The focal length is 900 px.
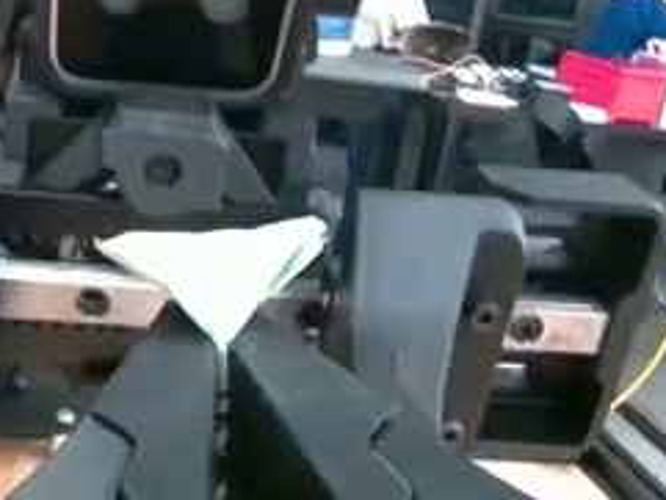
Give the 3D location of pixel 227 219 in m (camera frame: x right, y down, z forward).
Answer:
(-0.020, -0.006, 0.165)

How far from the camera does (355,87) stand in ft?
3.252

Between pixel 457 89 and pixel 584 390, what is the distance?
2.206m

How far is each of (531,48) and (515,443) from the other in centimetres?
361.9

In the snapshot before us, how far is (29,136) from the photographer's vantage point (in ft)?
0.516

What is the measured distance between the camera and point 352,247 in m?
0.147

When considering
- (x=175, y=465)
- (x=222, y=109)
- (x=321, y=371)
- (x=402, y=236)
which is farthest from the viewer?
(x=222, y=109)

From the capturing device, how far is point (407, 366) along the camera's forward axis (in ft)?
0.466

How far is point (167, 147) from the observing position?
158 millimetres

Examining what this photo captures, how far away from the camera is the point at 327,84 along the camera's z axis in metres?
0.970

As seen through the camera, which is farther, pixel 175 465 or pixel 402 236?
pixel 402 236

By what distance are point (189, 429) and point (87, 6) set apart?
0.102 meters

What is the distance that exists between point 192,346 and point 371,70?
39.28 inches

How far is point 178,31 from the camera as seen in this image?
15.7cm

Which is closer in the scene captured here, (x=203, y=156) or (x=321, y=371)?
(x=321, y=371)

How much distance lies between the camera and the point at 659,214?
0.554ft

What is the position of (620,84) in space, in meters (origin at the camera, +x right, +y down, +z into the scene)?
(0.683, -0.411, 2.353)

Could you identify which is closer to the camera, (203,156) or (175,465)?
(175,465)

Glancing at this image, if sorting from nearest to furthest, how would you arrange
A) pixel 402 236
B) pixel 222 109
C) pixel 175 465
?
pixel 175 465, pixel 402 236, pixel 222 109

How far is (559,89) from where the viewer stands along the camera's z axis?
2.317 metres

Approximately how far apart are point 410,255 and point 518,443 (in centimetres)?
5.6

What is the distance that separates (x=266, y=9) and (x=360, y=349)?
62 millimetres

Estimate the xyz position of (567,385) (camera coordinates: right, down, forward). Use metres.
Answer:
(0.043, 0.025, 0.186)
